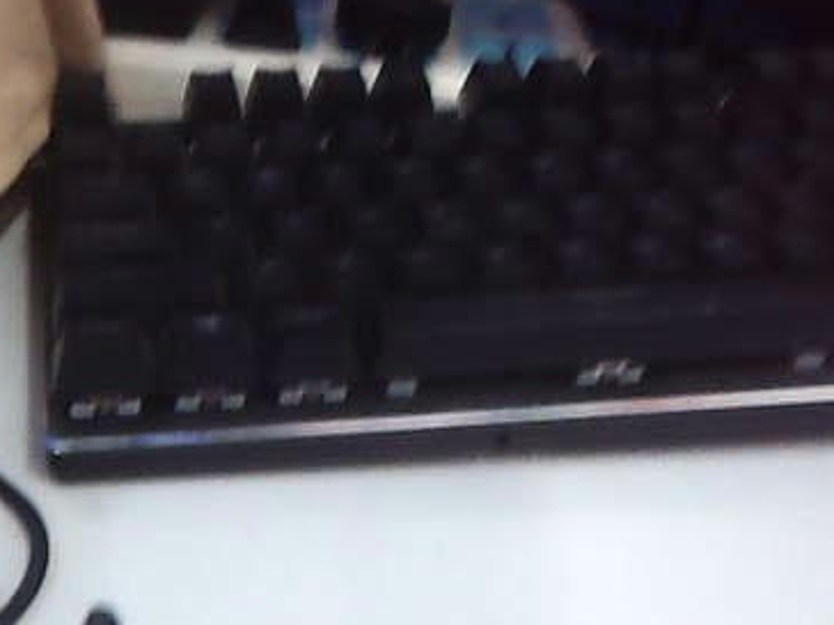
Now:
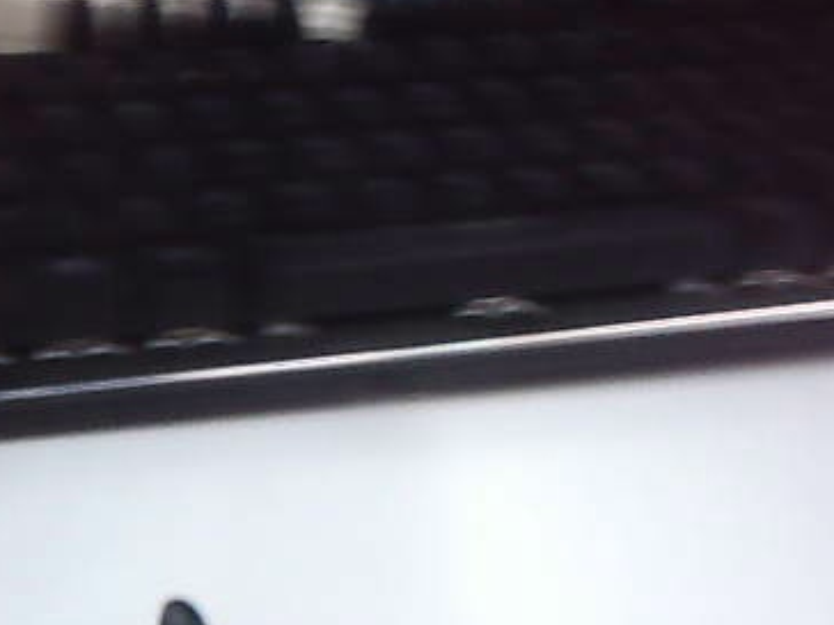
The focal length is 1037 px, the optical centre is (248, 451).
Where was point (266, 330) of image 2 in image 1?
[389, 389]
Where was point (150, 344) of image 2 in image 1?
[278, 398]
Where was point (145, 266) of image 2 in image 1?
[279, 326]
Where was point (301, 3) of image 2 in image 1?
[434, 75]
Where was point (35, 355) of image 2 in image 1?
[173, 405]
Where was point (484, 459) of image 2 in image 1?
[596, 519]
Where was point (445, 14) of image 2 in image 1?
[570, 87]
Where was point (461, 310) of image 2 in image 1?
[581, 375]
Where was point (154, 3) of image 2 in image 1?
[295, 76]
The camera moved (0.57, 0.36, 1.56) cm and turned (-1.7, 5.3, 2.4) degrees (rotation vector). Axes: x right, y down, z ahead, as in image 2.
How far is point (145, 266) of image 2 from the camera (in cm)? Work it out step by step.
Same point in image 1: (279, 326)
Lens distortion: small
Corrected for the turn = (279, 326) rotated by (1.7, -5.3, -2.4) degrees = (177, 295)
Disparity in x = 177 - 145 = 32 px
Pixels from centre = 177 - 248 = -71 px
Depth = (focal length * move right - pixels from centre * move ahead) / disparity = (1037 * 0.57 - (-71) * 1.56) / 32 = (591.09 - (-110.76)) / 32 = 701.85 / 32 = 21.9 cm
